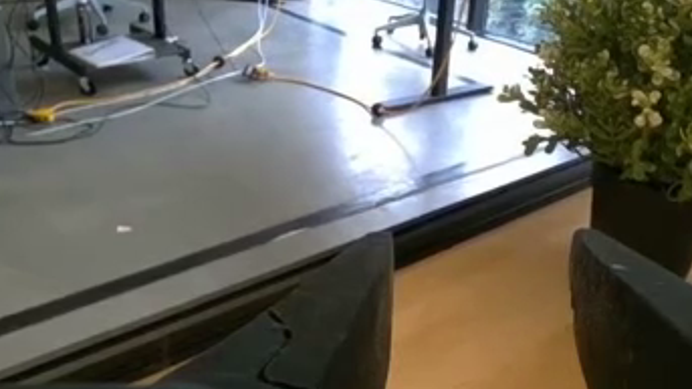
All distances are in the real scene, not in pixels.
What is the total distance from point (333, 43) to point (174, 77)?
939 millimetres

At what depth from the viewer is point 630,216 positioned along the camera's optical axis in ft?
1.188

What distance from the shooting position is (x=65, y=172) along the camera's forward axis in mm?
2075

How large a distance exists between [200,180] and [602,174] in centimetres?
178.2

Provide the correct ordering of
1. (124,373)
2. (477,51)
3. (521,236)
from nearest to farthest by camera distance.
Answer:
(124,373) → (521,236) → (477,51)

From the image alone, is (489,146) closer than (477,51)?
Yes

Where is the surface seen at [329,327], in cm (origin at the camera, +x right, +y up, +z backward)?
(-0.2, -1.4, -7.3)

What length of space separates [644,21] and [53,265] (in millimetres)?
1616

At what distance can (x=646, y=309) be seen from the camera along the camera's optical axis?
0.243 ft

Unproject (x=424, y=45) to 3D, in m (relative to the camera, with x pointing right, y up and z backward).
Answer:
(0.420, 0.793, -3.405)

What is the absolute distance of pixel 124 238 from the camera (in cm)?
176.7

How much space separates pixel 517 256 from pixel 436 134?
204.9cm

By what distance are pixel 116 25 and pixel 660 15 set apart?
3.069m

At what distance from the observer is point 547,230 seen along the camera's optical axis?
452mm

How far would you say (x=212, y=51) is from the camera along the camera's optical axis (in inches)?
121.89

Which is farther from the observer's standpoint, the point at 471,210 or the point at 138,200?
the point at 138,200

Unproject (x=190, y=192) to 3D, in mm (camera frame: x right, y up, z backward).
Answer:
(-448, 10, -1990)

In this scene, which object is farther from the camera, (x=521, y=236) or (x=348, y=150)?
(x=348, y=150)

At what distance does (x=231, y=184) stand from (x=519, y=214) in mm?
1632

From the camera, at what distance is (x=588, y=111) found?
1.095ft

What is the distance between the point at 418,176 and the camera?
83.70 inches

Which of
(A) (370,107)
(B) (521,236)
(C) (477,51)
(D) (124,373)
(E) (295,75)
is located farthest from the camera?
(C) (477,51)

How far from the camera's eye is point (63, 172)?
207.5cm
